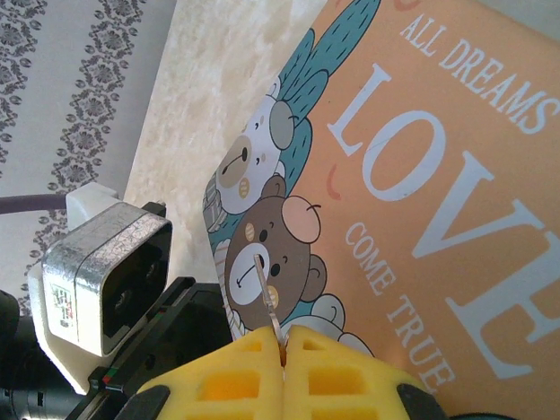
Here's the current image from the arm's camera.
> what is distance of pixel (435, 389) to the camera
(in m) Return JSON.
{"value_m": 0.071}
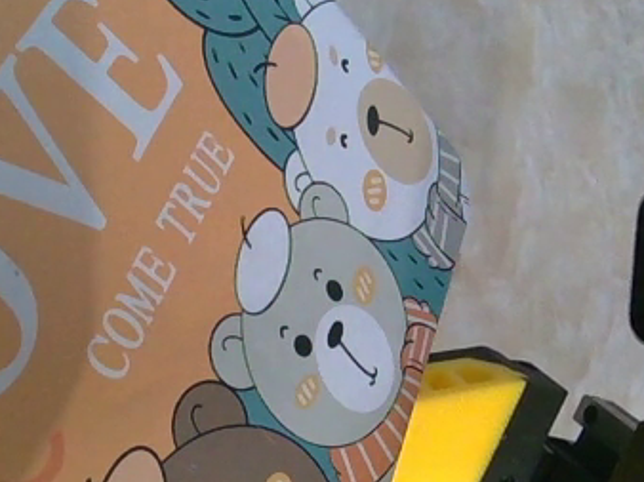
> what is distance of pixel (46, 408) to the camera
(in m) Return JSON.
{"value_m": 0.098}
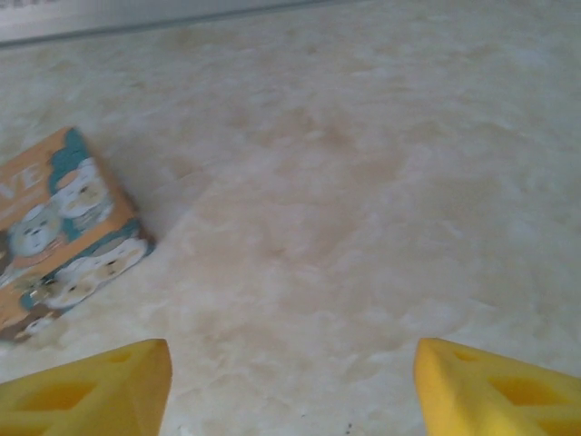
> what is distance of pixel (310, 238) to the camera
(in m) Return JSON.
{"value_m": 0.312}
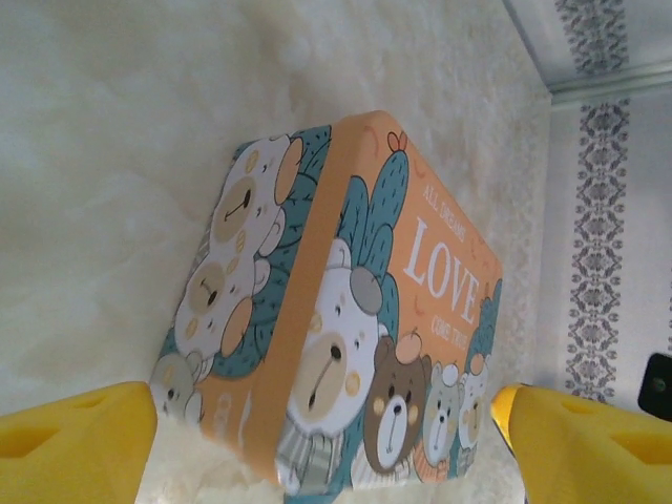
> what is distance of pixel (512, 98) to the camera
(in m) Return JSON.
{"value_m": 0.517}
